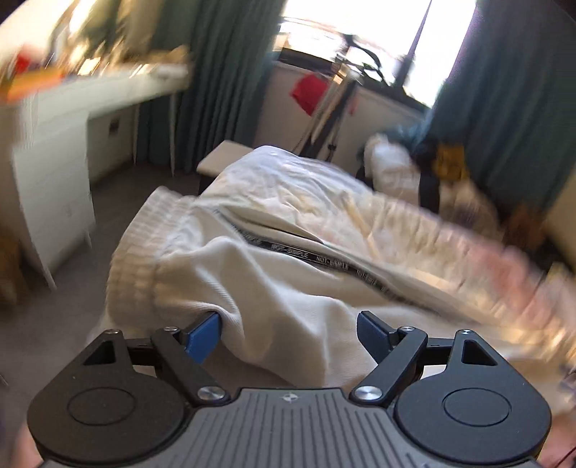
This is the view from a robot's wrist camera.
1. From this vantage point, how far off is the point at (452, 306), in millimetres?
About 368 mm.
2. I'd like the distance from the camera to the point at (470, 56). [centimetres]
It's 98.2 cm away.
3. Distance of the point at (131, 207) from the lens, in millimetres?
The camera is 1348 mm from the point at (131, 207).
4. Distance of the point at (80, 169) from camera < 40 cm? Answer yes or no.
no
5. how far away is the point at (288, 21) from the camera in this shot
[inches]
It's about 48.6 in away.
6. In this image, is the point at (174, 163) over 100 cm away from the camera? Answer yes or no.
yes
